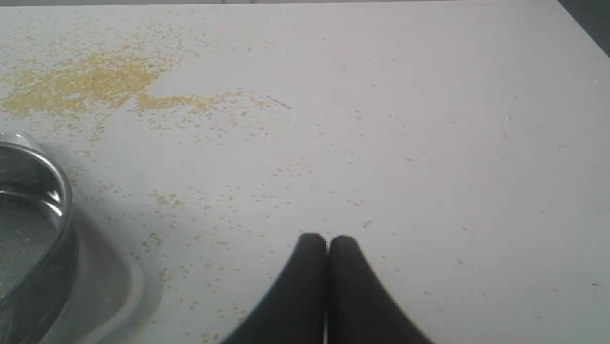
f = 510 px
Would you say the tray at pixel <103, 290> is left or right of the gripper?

Left

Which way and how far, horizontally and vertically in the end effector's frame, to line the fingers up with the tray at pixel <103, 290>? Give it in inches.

Left 5.4 inches, down 5.1 inches

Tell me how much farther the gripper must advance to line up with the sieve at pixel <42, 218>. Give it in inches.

About 8.6 inches

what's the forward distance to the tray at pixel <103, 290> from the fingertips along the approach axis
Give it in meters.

About 0.162 meters

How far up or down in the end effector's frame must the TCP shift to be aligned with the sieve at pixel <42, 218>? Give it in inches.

Down 4.3 inches

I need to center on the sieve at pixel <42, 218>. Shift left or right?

Left

